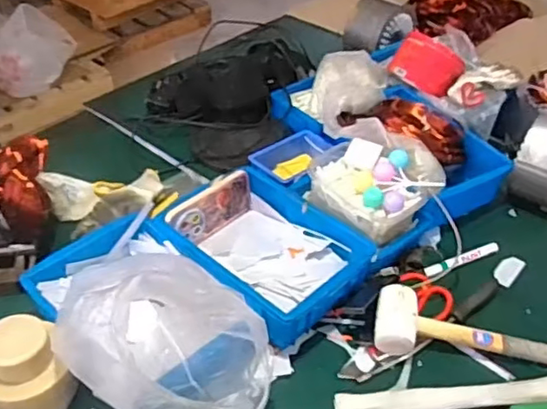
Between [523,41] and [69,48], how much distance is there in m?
1.702

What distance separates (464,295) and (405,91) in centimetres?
41.2

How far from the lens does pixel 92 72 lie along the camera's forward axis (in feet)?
8.135

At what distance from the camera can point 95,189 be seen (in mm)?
1010

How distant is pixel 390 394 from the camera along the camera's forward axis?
2.447 feet

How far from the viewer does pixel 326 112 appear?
3.460 ft

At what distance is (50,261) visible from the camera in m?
0.843

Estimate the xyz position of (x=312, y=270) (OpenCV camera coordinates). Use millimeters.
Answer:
(55, 95, 862)

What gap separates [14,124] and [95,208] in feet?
5.010

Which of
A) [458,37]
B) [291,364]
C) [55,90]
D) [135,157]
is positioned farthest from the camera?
[55,90]

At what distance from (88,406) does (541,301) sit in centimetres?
64.4

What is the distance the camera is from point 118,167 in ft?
3.700

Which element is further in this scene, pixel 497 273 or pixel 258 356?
pixel 497 273

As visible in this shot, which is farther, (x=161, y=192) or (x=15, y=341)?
(x=161, y=192)

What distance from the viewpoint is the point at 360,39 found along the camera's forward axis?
1286 mm

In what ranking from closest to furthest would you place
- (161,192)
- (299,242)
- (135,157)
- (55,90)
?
(299,242) → (161,192) → (135,157) → (55,90)

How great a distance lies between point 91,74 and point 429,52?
1.689 metres

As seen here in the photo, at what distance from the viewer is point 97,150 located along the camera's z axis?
117.3 centimetres

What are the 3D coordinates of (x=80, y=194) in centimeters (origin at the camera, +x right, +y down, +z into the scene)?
(-32.6, -1.6, 102.7)

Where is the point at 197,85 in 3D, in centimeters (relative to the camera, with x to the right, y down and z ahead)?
(-14.4, -22.5, 116.7)

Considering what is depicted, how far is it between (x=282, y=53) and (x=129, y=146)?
373 mm

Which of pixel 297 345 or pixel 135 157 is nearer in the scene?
pixel 297 345

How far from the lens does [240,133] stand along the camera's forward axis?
114.7 centimetres
